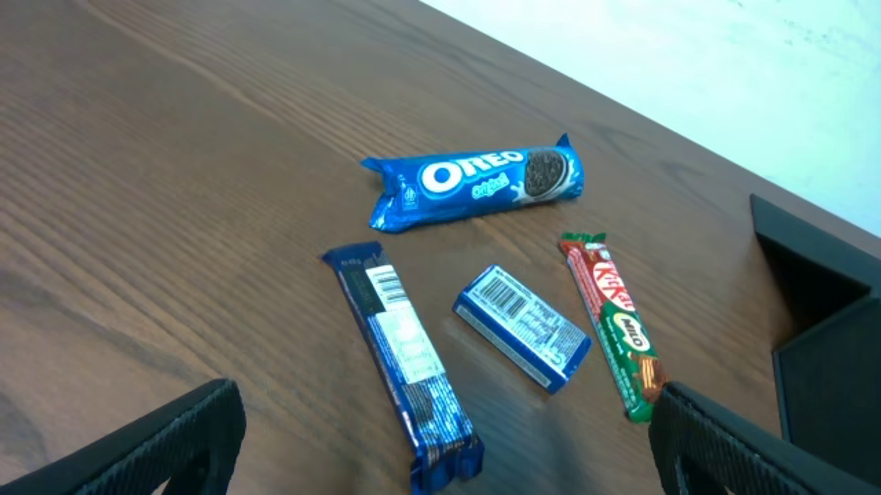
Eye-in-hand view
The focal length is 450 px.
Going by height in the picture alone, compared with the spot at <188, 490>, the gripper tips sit higher.
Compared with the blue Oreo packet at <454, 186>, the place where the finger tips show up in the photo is lower.
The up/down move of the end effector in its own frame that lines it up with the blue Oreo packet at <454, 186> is 2 cm down.
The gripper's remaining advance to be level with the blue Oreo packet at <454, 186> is 22 cm.
